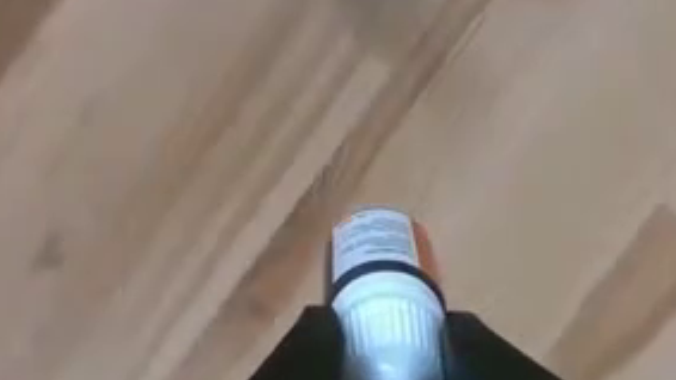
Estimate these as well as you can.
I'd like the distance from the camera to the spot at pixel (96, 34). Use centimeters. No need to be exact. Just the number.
22
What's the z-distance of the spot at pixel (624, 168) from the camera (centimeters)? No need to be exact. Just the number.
24
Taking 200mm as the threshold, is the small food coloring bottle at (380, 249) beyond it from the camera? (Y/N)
N
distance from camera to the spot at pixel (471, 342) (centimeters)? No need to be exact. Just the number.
9
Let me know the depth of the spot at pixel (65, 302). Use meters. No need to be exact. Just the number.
0.23
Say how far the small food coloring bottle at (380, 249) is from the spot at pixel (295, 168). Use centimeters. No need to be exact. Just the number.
12
